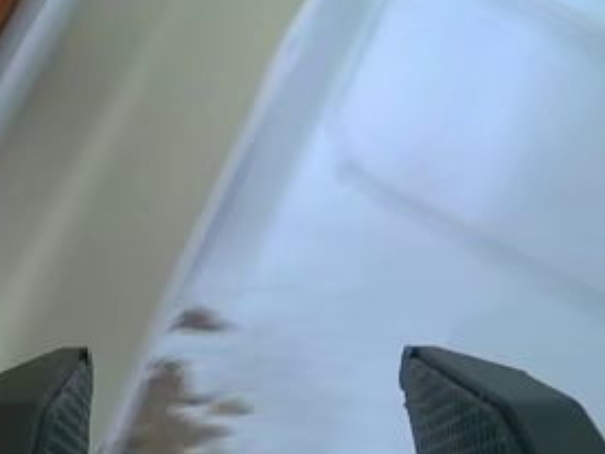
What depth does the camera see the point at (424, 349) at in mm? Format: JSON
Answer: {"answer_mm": 100}
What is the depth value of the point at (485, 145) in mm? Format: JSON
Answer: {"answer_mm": 194}
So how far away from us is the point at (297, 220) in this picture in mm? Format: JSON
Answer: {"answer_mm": 175}
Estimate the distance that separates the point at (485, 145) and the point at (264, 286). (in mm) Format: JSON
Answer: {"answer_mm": 59}
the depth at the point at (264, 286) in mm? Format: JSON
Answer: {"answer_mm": 170}
